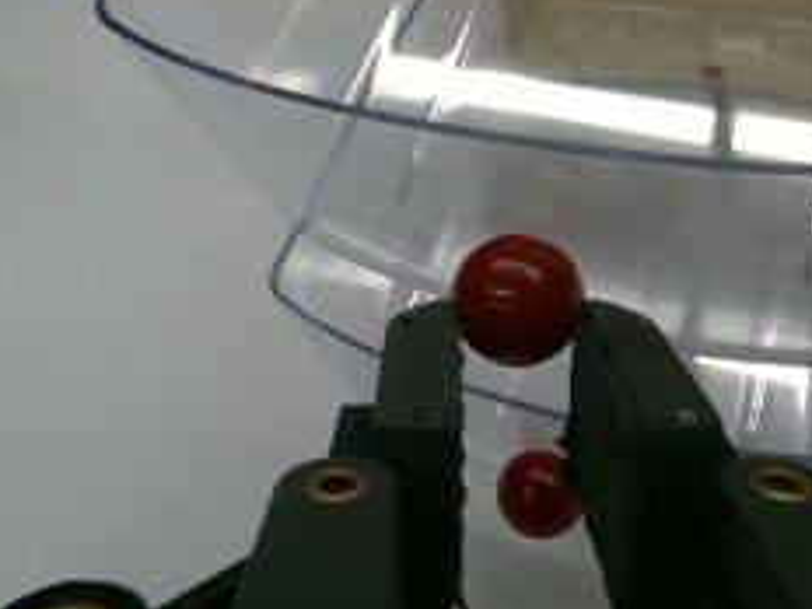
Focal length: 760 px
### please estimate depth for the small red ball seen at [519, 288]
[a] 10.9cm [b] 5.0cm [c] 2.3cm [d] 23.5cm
[a]

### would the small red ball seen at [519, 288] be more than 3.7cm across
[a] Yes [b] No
[b]

